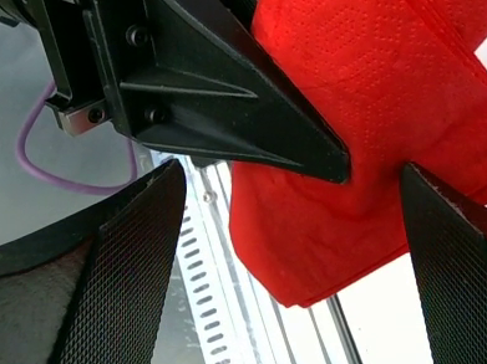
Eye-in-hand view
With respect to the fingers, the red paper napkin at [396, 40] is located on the right.
